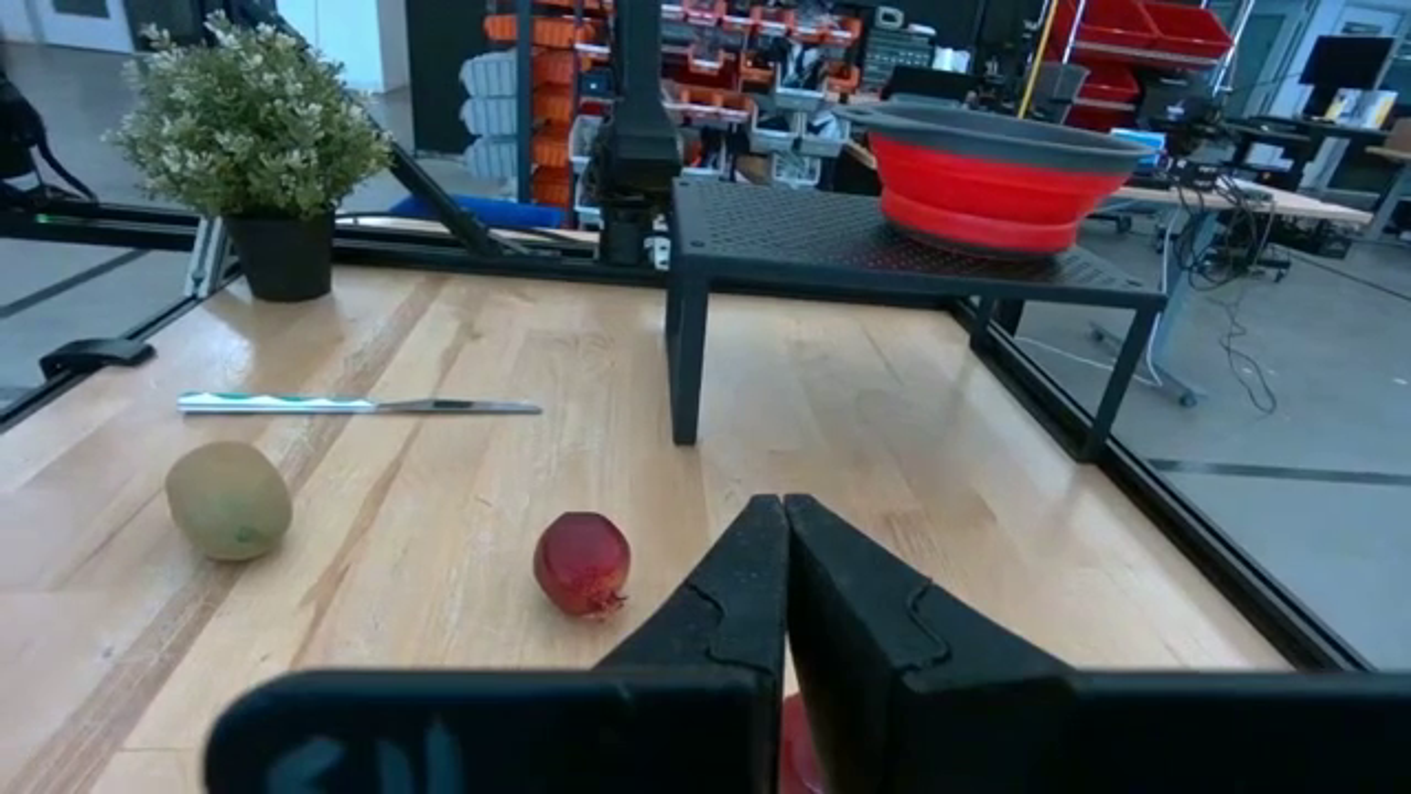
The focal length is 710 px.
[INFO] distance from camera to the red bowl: 17.3 inches
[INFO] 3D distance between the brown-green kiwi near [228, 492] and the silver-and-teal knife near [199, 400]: 6.6 inches
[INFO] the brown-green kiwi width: 2.4 inches
